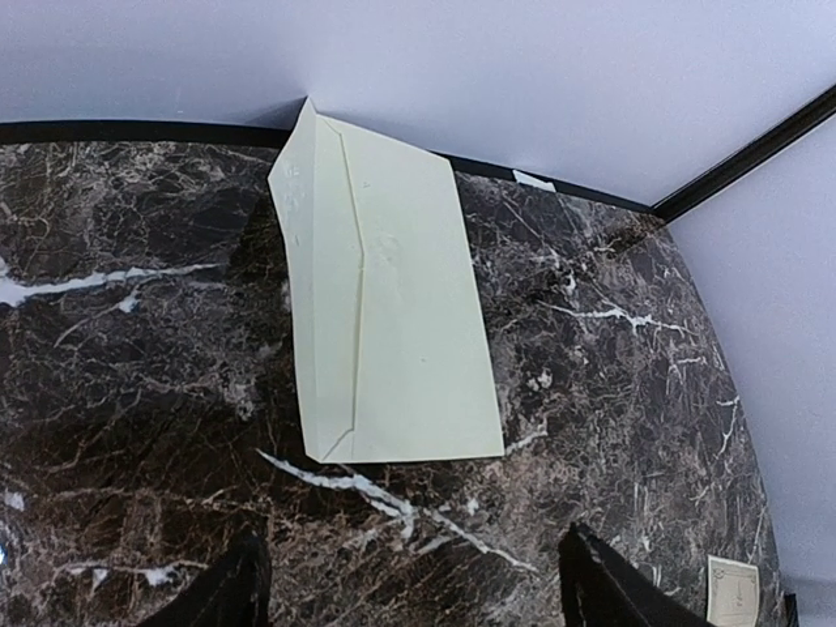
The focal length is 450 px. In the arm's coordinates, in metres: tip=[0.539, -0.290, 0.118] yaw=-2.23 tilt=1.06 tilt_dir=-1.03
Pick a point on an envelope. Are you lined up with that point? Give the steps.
Envelope: at (389, 342)
Where the gripper would land if lowered straight down: (287, 549)
Offset right in the picture ≈ 0.045 m
Offset up in the picture ≈ 0.106 m
Picture right, in the arm's axes = (cos(yaw), sin(yaw)) = (cos(-2.23), sin(-2.23)) = (-0.612, -0.790)
Picture up, in the arm's axes = (-sin(yaw), cos(yaw)) = (0.790, -0.612)
Move = offset right × picture right + offset up × picture up = 0.045 × (-0.612, -0.790) + 0.106 × (0.790, -0.612) = (0.056, -0.100) m
New position = tip + move = (0.539, -0.290) + (0.056, -0.100) = (0.595, -0.390) m
Length of the move = √(0.056² + (-0.100)²) = 0.115 m
Lined up (within 0.02 m)? 0.115 ≥ 0.02, so no
